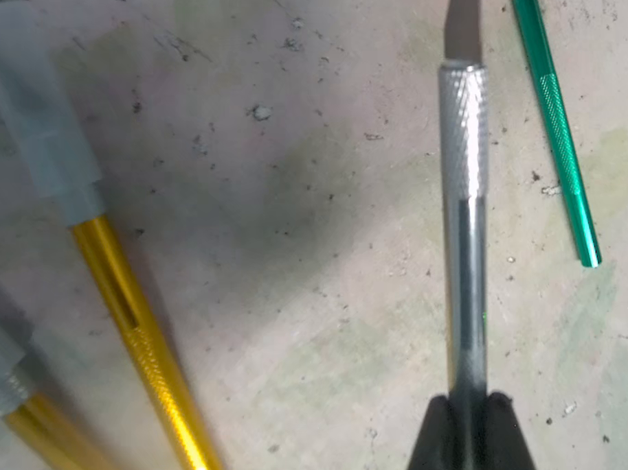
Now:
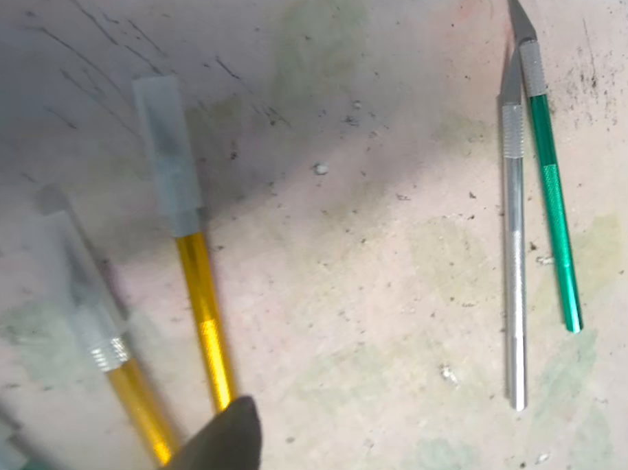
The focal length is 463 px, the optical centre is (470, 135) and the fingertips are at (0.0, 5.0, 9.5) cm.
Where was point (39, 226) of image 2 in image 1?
out of view
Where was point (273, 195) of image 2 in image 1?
[202, 155]
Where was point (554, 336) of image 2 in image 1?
[569, 275]
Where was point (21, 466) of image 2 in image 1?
out of view
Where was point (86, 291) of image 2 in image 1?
out of view
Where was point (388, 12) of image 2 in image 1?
out of view
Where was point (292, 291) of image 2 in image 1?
[247, 272]
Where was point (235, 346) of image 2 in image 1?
[184, 352]
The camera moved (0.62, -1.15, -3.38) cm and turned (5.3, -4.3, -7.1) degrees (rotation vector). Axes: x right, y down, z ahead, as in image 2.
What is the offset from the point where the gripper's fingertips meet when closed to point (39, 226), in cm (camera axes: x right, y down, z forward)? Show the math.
In image 1: out of view, so can't triangulate
Depth ≈ 13.7 cm
Right of the camera ≈ -12.8 cm
Down from the camera ≈ 2.5 cm
Offset = (right, down, depth) − fingertips = (-12.8, 2.5, 13.7) − (0.0, 5.0, 9.5) = (-12.8, -2.5, 4.2) cm
Would the fingertips close on that exact spot? no
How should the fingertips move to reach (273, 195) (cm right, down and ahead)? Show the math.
In image 1: (202, 155)
Lens distortion: small
Without the rotation = (202, 155) rotated by (-5.3, 4.3, 7.1) degrees = (242, 166)
Shift in x = 242 − 273 = -31 px
Pixels from centre = 242 − 470 = -228 px
Depth = (focal length × move right − pixels from centre × move ahead) ÷ shift = (463 × 0.62 − (-228) × (-3.38)) ÷ (-31) = (287.06 − 770.64) ÷ (-31) = -483.58 ÷ (-31) = 15.6 cm
Right of the camera = (x − centre x) × depth ÷ focal length = (273 − 470) × 15.6 ÷ 463 = -6.6 cm
Down from the camera = (y − centre y) × depth ÷ focal length = (195 − 135) × 15.6 ÷ 463 = 2.0 cm
Offset = (right, down, depth) − fingertips = (-6.6, 2.0, 15.6) − (0.0, 5.0, 9.5) = (-6.6, -3.0, 6.1) cm
Would the fingertips close on that exact spot? no
